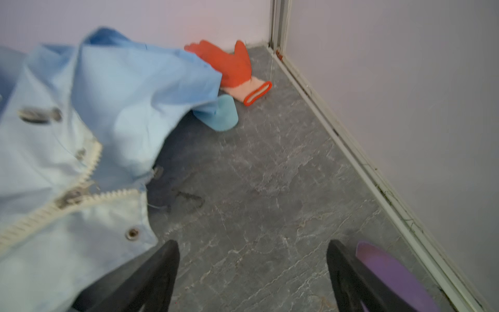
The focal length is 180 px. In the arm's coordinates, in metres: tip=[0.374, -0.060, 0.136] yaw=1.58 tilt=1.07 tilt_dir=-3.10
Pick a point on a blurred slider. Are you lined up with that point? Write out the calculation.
Blurred slider: pixel (71, 197)
Where the gripper would land if it went straight down: (255, 264)
Gap right in the image ≈ -0.143 m
Gap up in the image ≈ 0.039 m
Image right, in the arm's axes = (cos(yaw), sin(yaw)) = (cos(1.58), sin(1.58)) = (-0.009, 1.000)
Image up, in the arm's axes = (-sin(yaw), cos(yaw)) = (-1.000, -0.009)
Move = gap right × image right + gap up × image up = -0.143 × (-0.009, 1.000) + 0.039 × (-1.000, -0.009) = (-0.038, -0.143) m
Goal = tip + move = (0.374, -0.060) + (-0.038, -0.143) = (0.336, -0.203) m
Distance to move = √((-0.038)² + (-0.143)²) = 0.148 m
Lined up (within 0.02 m)? 0.148 ≥ 0.02, so no
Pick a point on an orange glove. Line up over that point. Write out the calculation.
Orange glove: pixel (229, 64)
Where the gripper would land if it went straight down: (255, 264)
Gap right in the image ≈ -0.047 m
Gap up in the image ≈ 0.323 m
Image right, in the arm's axes = (cos(yaw), sin(yaw)) = (cos(1.58), sin(1.58)) = (-0.009, 1.000)
Image up, in the arm's axes = (-sin(yaw), cos(yaw)) = (-1.000, -0.009)
Move = gap right × image right + gap up × image up = -0.047 × (-0.009, 1.000) + 0.323 × (-1.000, -0.009) = (-0.323, -0.050) m
Goal = tip + move = (0.374, -0.060) + (-0.323, -0.050) = (0.051, -0.110) m
Distance to move = √((-0.323)² + (-0.050)²) = 0.327 m
Lined up before the move (within 0.02 m)? 0.327 ≥ 0.02, so no
